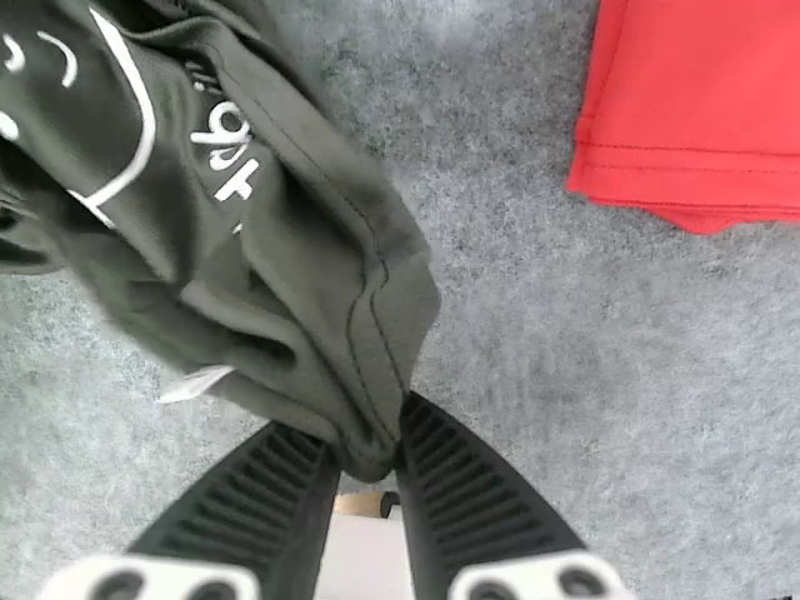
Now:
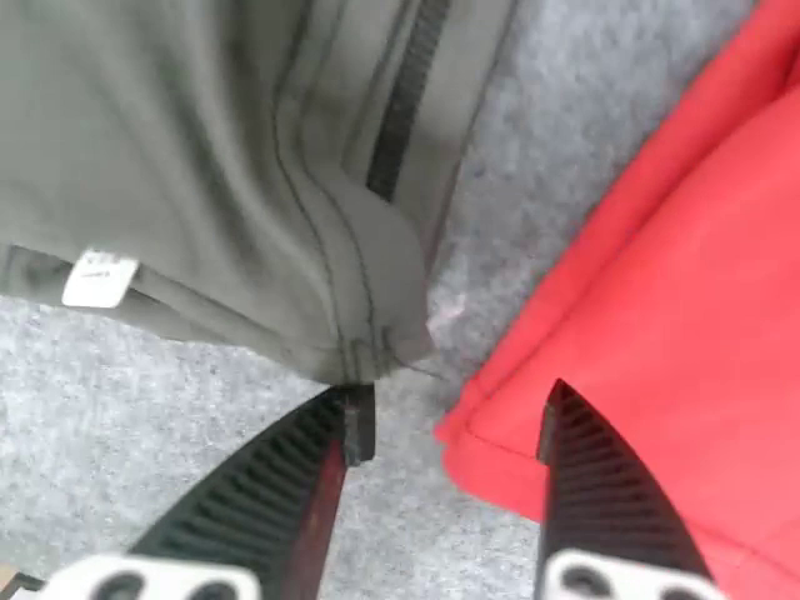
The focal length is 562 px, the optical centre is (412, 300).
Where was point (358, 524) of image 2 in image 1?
[535, 324]
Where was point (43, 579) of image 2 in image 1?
hidden
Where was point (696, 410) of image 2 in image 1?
[755, 55]
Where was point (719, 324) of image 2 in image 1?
out of view
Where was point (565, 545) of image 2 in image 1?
on the gripper
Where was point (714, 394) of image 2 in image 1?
[760, 36]
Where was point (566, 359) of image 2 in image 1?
[639, 48]
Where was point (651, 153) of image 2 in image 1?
out of view
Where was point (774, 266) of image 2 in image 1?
out of view
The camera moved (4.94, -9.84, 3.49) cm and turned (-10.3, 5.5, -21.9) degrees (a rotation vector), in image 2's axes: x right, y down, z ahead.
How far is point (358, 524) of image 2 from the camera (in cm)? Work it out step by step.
Match in image 1: (535, 324)
Lens distortion: small
Corrected for the turn = (535, 324) rotated by (10.3, -5.5, 21.9) degrees = (482, 259)
Disparity in y = 259 - 524 = -265 px
Pixels from centre = 259 - 300 = -41 px
Depth = (focal length · move down - pixels from centre · move ahead) / disparity = (562 · (-9.84) - (-41) · 3.49) / (-265) = (-5530.08 - (-143.09)) / (-265) = -5386.99 / (-265) = 20.3 cm
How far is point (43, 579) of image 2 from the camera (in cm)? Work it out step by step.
Match in image 1: hidden, so can't triangulate
Estimated depth ≈ 22.8 cm
